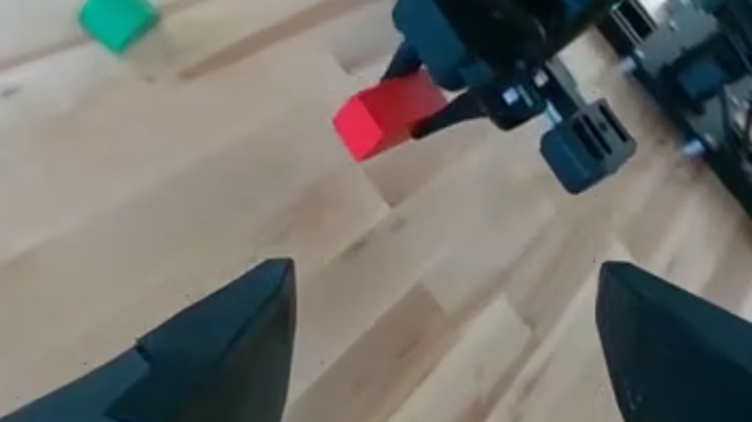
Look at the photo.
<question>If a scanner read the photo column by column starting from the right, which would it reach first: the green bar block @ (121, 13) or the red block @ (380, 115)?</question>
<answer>the red block</answer>
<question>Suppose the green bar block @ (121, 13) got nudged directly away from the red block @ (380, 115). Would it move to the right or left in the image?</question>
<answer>left</answer>
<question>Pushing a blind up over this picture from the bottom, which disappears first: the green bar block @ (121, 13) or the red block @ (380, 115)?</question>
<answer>the red block</answer>
